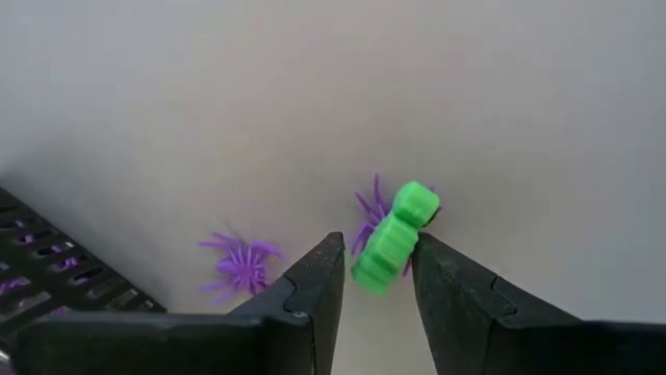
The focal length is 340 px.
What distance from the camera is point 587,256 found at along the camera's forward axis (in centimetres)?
11.9

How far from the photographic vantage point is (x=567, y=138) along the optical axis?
0.362ft

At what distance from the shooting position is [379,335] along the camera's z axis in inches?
5.14

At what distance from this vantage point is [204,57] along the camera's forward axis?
4.41 inches

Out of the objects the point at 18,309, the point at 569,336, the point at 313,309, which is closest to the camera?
the point at 569,336

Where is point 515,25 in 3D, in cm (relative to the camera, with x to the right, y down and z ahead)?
(5.6, -5.2, 10.4)

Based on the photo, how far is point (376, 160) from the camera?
0.381 ft

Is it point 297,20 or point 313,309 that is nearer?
point 313,309

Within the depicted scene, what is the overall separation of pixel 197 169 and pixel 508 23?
11.4cm

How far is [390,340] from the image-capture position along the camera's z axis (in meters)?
0.131

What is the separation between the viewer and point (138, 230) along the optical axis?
127mm

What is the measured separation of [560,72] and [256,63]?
0.098 meters

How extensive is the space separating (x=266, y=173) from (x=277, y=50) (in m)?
0.041

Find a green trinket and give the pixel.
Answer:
(394, 239)

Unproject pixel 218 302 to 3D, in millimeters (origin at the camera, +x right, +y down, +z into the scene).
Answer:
(-46, 44, 131)

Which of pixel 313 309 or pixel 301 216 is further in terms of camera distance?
pixel 301 216

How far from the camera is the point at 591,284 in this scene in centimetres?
12.1

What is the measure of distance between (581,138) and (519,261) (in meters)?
0.047
